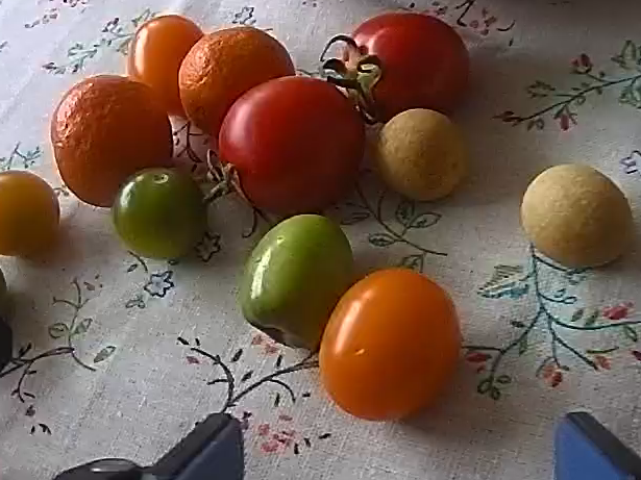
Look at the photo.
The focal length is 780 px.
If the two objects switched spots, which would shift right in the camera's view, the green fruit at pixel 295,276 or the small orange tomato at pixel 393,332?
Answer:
The green fruit
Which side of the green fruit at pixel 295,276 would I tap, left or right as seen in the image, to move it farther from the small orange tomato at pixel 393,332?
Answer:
Right
